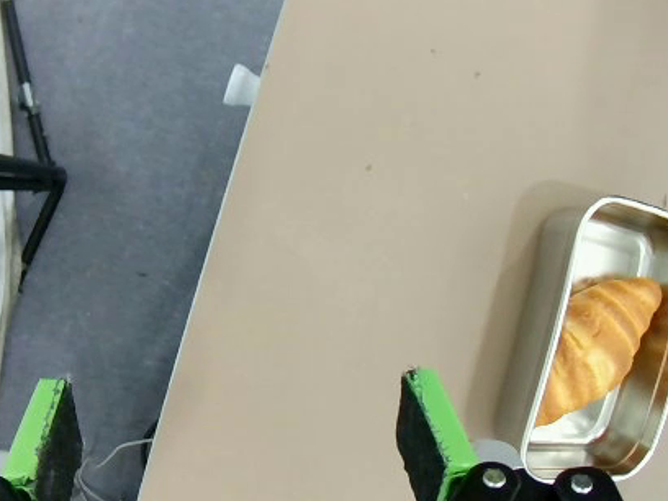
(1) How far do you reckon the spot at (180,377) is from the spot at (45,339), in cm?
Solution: Approx. 95.2cm
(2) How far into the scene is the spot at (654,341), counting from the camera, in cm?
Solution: Approx. 39.3cm
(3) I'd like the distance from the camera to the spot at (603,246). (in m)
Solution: Approx. 0.400m
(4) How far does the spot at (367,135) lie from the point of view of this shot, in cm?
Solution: Approx. 34.8cm
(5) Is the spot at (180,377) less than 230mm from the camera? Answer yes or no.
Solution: No
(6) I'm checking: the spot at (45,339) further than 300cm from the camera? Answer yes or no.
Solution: No
